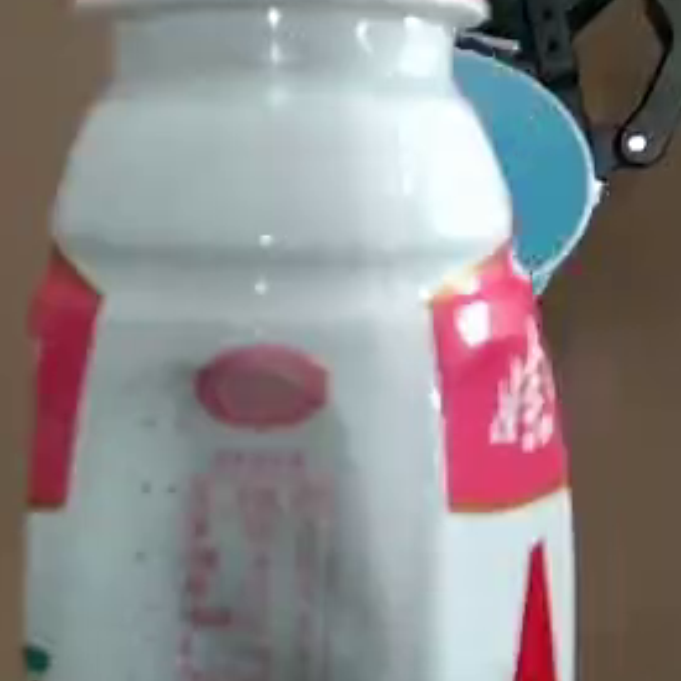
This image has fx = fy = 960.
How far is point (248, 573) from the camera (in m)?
0.09
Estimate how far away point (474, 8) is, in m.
0.10
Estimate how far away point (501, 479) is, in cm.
9.0
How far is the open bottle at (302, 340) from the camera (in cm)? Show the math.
Real size ~ 4.8 cm
Opposite edges: (35, 340), (541, 340)
Size in the image = 541 - 35 = 506 px
Distance = focal length * real size / size in the image = 960 * 4.8 / 506 = 9.1 cm
